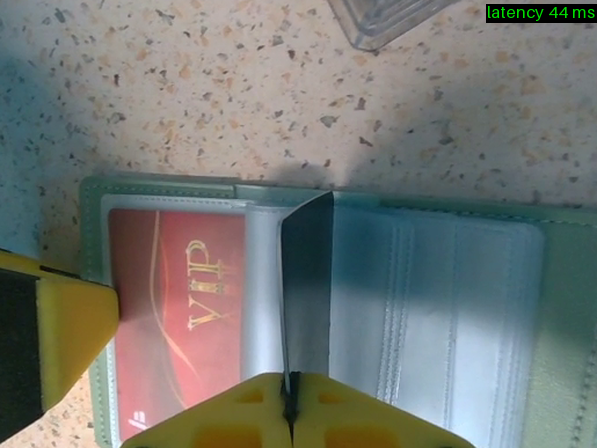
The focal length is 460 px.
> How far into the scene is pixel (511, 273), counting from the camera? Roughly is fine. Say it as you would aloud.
twelve centimetres
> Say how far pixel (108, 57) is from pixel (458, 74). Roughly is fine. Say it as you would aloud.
eleven centimetres
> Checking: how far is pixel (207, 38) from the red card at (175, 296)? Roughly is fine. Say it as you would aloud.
eight centimetres
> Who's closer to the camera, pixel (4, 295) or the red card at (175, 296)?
pixel (4, 295)
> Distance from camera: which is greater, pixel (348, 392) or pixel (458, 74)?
pixel (458, 74)
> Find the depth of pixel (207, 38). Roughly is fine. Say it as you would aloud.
thirteen centimetres
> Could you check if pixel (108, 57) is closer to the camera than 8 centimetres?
no
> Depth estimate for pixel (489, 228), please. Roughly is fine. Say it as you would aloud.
twelve centimetres
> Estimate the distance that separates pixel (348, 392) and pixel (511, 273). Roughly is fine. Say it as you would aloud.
six centimetres
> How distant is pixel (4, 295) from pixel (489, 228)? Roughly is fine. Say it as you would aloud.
twelve centimetres
